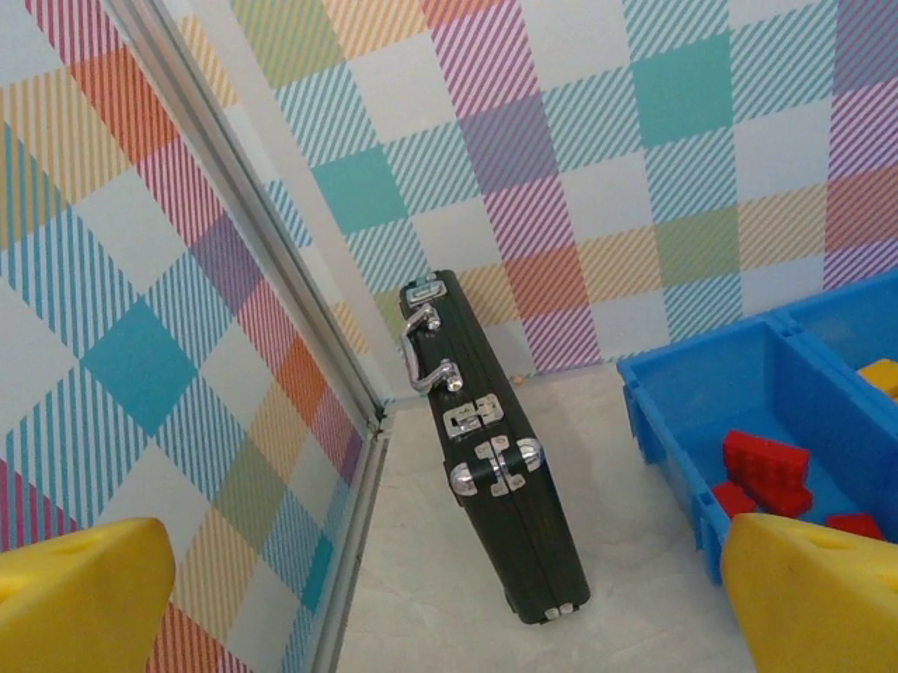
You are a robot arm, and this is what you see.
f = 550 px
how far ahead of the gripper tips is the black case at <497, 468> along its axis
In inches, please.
Estimated 8.4 in.
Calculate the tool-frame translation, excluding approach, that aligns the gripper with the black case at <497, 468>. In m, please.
Shift 0.036 m to the right and 0.159 m down.
